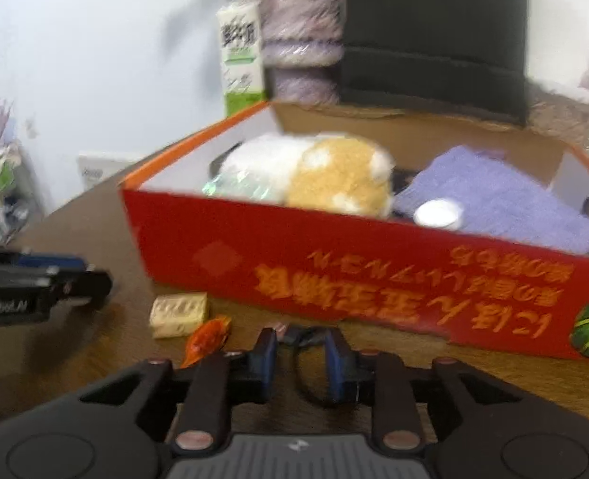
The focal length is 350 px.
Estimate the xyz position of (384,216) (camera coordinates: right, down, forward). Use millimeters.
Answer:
(57, -15, 221)

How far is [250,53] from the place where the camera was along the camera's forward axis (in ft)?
1.751

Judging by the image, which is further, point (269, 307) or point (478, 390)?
point (269, 307)

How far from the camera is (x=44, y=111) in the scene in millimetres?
1052

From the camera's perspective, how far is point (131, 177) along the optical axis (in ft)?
0.644

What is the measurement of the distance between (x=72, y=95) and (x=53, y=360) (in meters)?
1.115

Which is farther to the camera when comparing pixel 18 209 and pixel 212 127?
pixel 18 209

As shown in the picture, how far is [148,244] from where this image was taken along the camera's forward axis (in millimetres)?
206

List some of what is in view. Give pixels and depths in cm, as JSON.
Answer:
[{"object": "beige packet", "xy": [179, 315], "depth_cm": 18.5}, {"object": "red cardboard box", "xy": [347, 262], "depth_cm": 16.0}, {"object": "orange candy", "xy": [207, 336], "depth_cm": 17.2}]

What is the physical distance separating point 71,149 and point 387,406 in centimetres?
137.1

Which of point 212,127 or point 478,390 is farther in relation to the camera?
point 212,127

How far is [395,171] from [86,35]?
994 millimetres

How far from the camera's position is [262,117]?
0.349m

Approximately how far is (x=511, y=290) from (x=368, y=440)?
4.70 inches

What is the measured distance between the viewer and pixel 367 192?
0.664 ft

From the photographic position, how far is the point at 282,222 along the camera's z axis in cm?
16.0

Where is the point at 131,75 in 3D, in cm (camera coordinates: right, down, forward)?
(-43.0, -43.7, 78.8)

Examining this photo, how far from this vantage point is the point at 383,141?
0.349 metres
